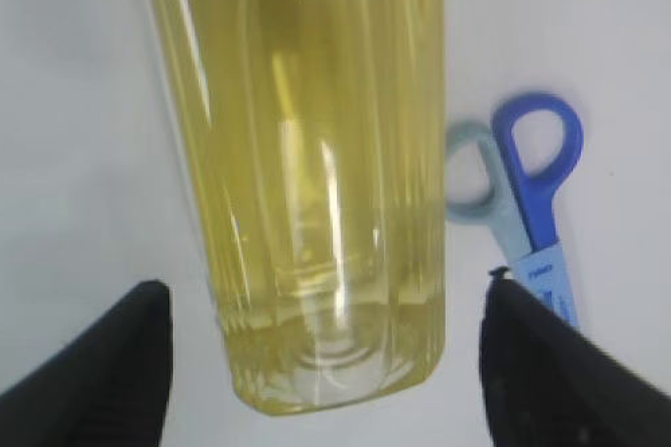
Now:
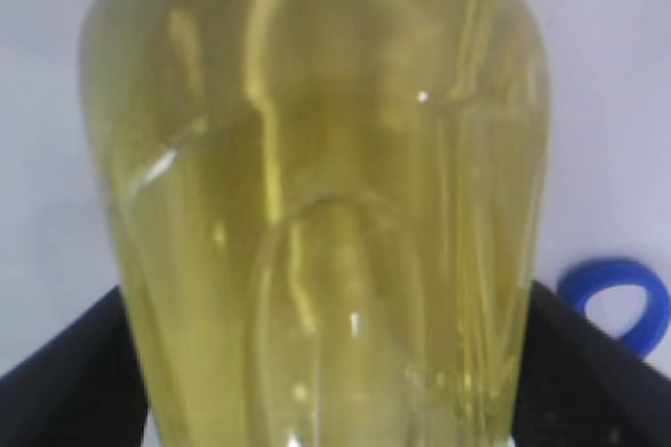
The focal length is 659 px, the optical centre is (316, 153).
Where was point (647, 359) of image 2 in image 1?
[570, 189]
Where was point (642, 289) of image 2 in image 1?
[558, 117]
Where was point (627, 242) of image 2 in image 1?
[542, 80]
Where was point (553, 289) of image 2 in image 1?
[487, 124]
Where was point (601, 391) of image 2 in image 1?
on the gripper
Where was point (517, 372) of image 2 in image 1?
on the gripper
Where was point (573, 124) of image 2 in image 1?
out of view
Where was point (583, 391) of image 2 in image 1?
on the gripper
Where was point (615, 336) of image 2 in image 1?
[542, 168]
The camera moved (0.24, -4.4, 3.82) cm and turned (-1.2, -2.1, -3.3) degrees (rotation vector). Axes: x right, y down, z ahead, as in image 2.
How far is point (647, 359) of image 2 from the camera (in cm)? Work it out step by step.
Match in image 1: (570, 189)
Lens distortion: small
Without the rotation = (570, 189) rotated by (1.2, 2.1, 3.3) degrees = (596, 191)
Parallax in y = 191 - 359 = -168 px
Pixels from centre = 191 - 153 = 38 px
Depth = (focal length * move down - pixels from centre * move ahead) / parallax = (659 * (-4.4) - 38 * 3.82) / (-168) = (-2899.6 - 145.16) / (-168) = -3044.76 / (-168) = 18.1 cm
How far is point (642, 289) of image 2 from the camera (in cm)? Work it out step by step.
Match in image 1: (558, 117)
Lens distortion: small
Without the rotation = (558, 117) rotated by (1.2, 2.1, 3.3) degrees = (588, 117)
Parallax in y = 117 - 289 = -172 px
Pixels from centre = 117 - 153 = -36 px
Depth = (focal length * move down - pixels from centre * move ahead) / parallax = (659 * (-4.4) - (-36) * 3.82) / (-172) = (-2899.6 - (-137.52)) / (-172) = -2762.08 / (-172) = 16.1 cm
